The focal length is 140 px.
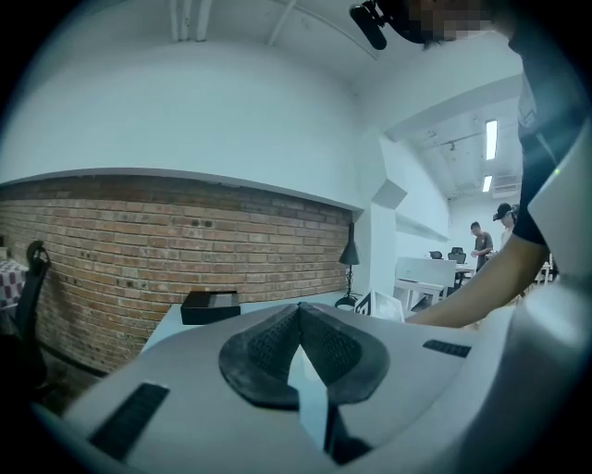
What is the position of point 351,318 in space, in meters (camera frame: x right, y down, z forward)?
(0.031, 0.048, 0.071)

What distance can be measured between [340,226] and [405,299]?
159.3 cm

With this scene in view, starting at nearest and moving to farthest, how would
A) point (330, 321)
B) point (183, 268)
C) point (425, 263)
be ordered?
point (330, 321) → point (183, 268) → point (425, 263)

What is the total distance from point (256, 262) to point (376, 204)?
0.99m

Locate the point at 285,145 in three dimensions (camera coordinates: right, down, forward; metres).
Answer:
(-0.074, -0.528, 0.741)

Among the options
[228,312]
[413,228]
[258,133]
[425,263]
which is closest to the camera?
[228,312]

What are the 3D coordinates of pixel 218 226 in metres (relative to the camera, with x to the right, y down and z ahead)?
(-0.426, -0.048, 0.693)

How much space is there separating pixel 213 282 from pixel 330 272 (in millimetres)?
792

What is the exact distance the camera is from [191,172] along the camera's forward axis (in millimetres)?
527

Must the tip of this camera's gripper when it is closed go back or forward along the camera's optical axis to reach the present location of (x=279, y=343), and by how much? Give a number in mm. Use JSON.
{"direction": "back", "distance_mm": 35}

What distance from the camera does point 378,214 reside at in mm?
1042

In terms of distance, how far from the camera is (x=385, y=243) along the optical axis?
106.6cm

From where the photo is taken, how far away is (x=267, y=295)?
80.0cm

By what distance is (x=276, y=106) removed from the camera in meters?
0.72

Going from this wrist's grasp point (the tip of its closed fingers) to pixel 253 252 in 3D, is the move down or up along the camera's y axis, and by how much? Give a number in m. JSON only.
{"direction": "down", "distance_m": 0.044}

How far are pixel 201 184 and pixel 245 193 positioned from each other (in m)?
0.25

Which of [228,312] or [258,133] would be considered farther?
[258,133]

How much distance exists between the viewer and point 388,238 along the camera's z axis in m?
1.09

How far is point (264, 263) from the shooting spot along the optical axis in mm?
801

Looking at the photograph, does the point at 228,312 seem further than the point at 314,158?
No

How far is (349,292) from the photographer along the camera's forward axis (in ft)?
2.77

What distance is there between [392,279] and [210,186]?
1.57 meters

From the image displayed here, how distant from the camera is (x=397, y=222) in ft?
4.94

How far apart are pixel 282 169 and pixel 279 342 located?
786mm

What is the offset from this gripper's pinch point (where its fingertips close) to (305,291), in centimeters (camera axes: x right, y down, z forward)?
(4.6, 33.2, 81.1)

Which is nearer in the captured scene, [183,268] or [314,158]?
[183,268]

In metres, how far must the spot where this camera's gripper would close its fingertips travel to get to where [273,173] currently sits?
0.72
